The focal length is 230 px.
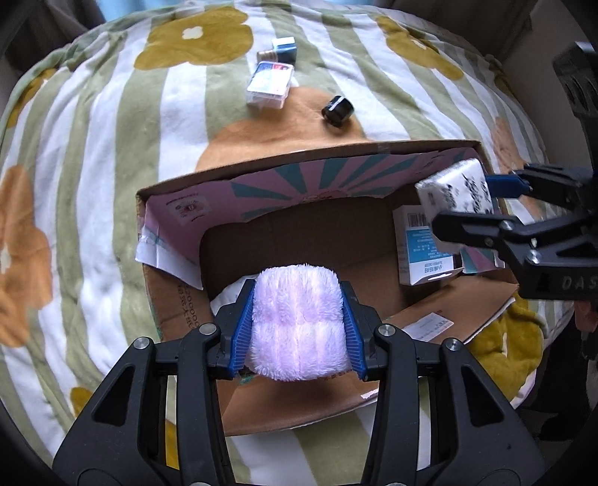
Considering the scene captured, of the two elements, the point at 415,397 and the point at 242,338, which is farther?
the point at 242,338

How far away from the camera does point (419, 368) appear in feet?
0.214

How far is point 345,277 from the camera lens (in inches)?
9.01

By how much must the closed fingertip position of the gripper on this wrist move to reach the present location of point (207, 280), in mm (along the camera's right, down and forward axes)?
(-88, 1, 76)

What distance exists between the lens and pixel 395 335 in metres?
0.073

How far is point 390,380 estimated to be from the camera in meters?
0.055

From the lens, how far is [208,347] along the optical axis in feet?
0.233

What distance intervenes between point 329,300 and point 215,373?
5.8 centimetres

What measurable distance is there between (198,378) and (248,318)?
4.2 centimetres

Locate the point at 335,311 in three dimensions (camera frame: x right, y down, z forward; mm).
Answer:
(17, 31, 99)

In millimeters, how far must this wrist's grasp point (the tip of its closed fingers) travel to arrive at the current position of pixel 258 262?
97

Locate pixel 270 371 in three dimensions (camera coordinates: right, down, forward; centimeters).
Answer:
(-1.2, 5.6, 8.8)

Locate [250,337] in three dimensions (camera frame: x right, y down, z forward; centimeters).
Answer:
(-2.2, 4.2, 9.5)

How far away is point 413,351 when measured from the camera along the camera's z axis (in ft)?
0.213

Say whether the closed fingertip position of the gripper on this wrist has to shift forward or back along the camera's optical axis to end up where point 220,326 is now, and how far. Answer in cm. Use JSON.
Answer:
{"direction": "back", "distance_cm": 4.8}

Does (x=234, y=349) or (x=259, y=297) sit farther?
(x=259, y=297)

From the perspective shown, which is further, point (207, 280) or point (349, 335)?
point (207, 280)

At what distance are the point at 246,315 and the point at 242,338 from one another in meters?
0.012

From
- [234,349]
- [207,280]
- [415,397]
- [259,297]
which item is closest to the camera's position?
[415,397]

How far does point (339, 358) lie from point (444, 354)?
0.045 m

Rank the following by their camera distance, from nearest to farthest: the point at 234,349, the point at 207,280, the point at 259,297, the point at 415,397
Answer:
the point at 415,397 → the point at 234,349 → the point at 259,297 → the point at 207,280

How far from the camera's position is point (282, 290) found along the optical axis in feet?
0.335

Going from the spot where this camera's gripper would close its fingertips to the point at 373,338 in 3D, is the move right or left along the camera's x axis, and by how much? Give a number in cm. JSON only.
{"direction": "right", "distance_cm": 2.8}

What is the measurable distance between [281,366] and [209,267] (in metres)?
0.148

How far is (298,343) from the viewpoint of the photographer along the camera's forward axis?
0.300ft

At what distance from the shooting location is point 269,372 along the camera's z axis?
0.290 feet

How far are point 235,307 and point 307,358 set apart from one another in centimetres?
3.8
